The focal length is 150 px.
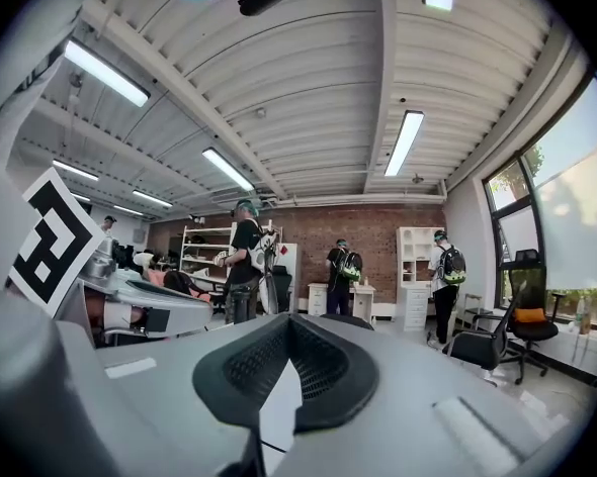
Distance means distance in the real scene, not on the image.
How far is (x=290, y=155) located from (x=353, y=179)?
1453 mm

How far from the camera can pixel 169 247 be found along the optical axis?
14.293ft

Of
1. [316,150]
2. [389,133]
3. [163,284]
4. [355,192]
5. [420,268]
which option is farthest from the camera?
[355,192]

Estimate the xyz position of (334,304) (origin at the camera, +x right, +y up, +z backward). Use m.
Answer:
(0.546, -0.997, -2.187)

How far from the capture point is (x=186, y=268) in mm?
3908

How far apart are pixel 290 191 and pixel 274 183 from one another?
65.7 cm

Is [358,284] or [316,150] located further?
[358,284]

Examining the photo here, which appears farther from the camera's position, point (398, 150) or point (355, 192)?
point (355, 192)

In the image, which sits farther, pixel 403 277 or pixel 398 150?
pixel 403 277

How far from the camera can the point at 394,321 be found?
8.585 ft

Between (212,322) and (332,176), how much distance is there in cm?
355.4

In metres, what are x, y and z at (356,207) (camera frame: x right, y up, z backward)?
(1.341, 0.707, -3.391)

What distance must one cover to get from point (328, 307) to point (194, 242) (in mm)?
3950

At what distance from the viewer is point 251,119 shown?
1636 millimetres

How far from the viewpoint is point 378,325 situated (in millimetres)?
2516

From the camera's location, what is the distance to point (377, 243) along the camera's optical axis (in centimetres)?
313.0

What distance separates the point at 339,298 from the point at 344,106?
2558 millimetres

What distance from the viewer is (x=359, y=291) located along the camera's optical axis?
2.54 meters

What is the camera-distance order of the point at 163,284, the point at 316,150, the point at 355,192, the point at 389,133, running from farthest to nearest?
the point at 355,192
the point at 316,150
the point at 389,133
the point at 163,284

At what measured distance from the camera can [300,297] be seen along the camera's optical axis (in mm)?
3334

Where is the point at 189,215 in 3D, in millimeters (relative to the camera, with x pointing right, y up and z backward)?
(-3236, 683, -3937)

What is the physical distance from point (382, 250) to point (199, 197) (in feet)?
16.01

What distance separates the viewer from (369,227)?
10.609 feet
